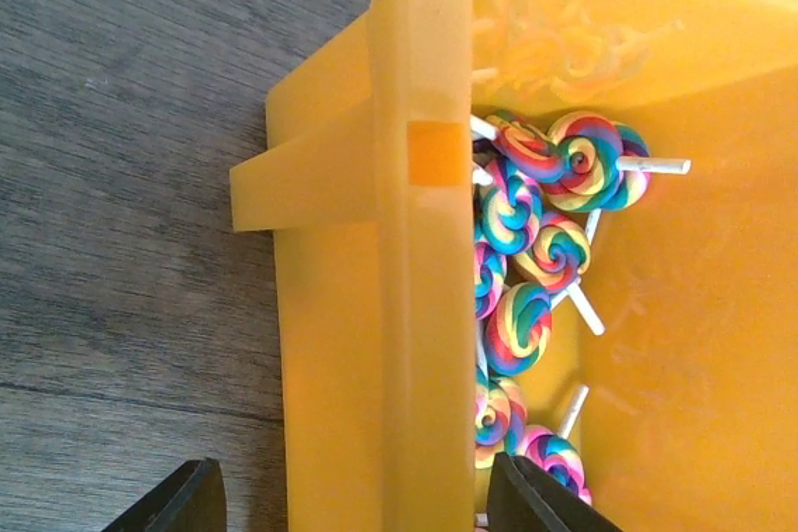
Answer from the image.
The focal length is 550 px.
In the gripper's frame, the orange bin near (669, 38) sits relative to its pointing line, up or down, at 7 cm up.
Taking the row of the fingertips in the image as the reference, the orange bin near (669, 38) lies above it.
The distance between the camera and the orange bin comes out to 11 cm.
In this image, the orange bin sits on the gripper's right.
